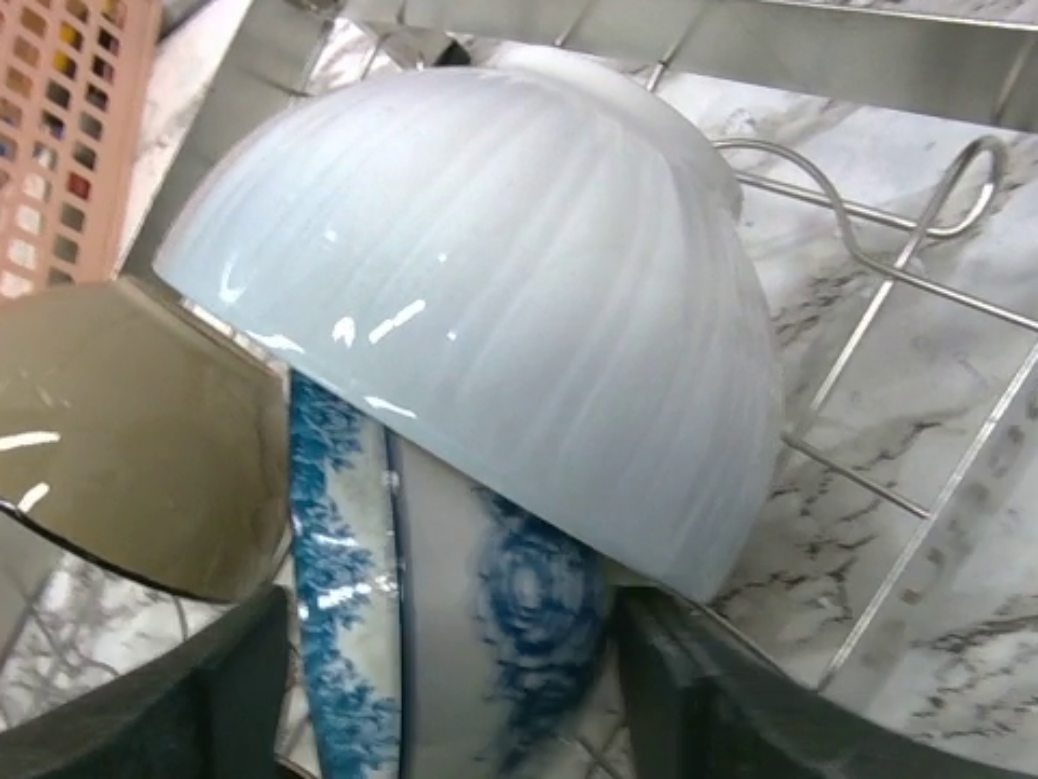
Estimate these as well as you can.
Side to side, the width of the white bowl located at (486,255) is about 9.0 cm.
